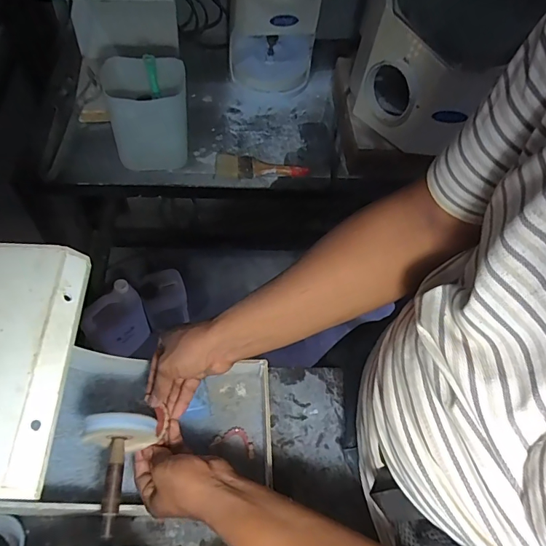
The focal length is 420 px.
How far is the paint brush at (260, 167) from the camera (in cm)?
90.1
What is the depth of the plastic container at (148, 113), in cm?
84.2
